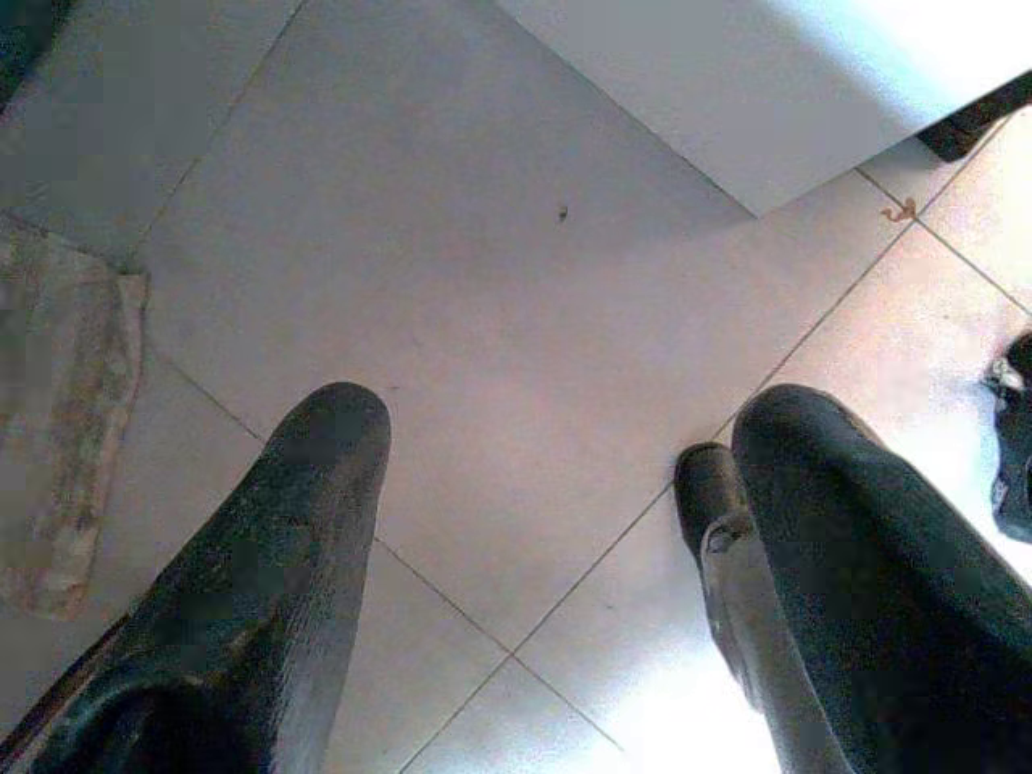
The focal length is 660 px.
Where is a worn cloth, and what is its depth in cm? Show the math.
Location: (66, 420)
Opposite edges: (73, 245), (73, 610)
Span in pixels = 610 - 245 = 365 px
Real span: about 39.6 cm
Depth = focal length * real span / span in pixels = 660 * 39.6 / 365 = 71.6 cm
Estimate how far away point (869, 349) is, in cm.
59.4
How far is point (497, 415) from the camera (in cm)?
63.5
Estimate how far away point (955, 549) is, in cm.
6.3
